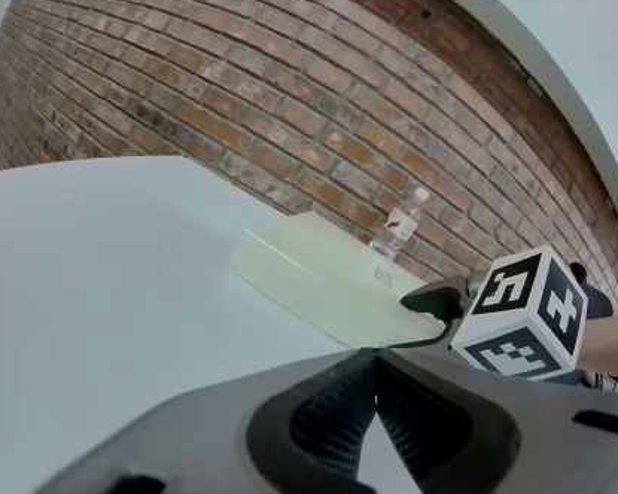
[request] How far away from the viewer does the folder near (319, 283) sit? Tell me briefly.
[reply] Roughly 26.2 centimeters from the viewpoint.
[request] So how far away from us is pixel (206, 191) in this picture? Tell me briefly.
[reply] About 44.9 centimeters.
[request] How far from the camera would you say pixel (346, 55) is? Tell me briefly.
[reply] About 41.7 centimeters.
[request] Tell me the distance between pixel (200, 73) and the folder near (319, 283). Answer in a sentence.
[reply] That's roughly 58.7 centimeters.
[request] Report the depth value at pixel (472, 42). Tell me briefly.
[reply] Approximately 33.9 centimeters.
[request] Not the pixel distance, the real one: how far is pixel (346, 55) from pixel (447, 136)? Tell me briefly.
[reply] Looks like 31.0 centimeters.
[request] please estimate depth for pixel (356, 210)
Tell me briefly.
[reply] Looks like 53.2 centimeters.
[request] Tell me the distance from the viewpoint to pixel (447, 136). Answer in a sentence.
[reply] It's roughly 43.8 centimeters from the lens.
